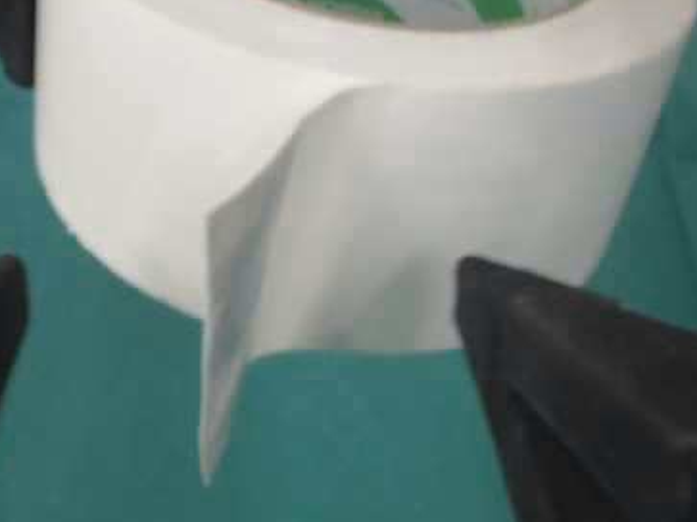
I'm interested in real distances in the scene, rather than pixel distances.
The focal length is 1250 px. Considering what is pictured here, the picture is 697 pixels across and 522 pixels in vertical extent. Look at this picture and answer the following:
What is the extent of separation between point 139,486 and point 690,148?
0.867 ft

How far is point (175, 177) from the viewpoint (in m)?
0.163

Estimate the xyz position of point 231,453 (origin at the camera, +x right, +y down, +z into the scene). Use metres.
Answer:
(-0.034, 0.056, 0.364)

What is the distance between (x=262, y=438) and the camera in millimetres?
370

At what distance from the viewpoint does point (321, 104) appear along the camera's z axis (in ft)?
0.484

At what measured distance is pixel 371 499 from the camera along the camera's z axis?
1.183 ft

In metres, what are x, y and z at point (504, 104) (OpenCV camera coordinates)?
(0.019, -0.019, 0.151)

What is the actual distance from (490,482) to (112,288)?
13.4 centimetres

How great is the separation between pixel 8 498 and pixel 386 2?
0.600ft

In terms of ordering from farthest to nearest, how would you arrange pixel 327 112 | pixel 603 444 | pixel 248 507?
1. pixel 248 507
2. pixel 327 112
3. pixel 603 444

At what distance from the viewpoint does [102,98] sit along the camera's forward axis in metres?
0.165

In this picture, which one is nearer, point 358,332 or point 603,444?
point 603,444

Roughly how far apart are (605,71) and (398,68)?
0.090 feet

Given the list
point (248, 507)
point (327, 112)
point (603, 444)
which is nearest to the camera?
point (603, 444)

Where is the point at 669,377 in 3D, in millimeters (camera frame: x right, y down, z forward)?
(25, 9, 102)

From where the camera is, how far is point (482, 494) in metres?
0.367

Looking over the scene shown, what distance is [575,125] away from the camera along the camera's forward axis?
0.524 feet

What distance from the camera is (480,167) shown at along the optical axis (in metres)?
0.156

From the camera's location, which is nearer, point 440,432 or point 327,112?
point 327,112

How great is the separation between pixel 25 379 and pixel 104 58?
22.9 centimetres

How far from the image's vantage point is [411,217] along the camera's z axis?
0.159m

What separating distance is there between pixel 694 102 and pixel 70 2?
1.310 feet
